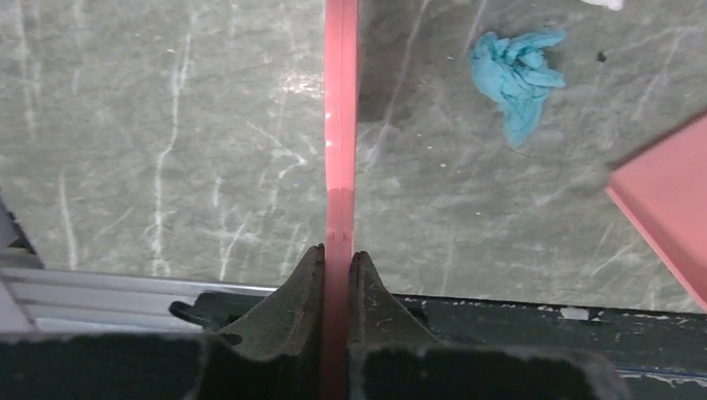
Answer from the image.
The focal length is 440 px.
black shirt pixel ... Black shirt not visible.
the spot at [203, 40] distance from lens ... 26.7 cm.
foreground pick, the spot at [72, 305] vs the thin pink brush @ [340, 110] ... The thin pink brush @ [340, 110].
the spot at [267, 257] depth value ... 35.6 cm.
